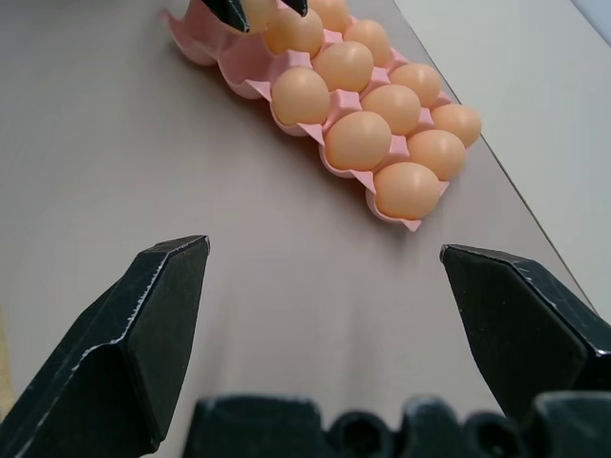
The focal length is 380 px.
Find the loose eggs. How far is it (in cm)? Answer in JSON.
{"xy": [358, 139], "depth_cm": 23.9}
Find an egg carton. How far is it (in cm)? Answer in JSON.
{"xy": [250, 88], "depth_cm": 24.5}
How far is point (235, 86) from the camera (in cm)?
25.1
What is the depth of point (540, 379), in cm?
6.6
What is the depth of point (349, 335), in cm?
21.5
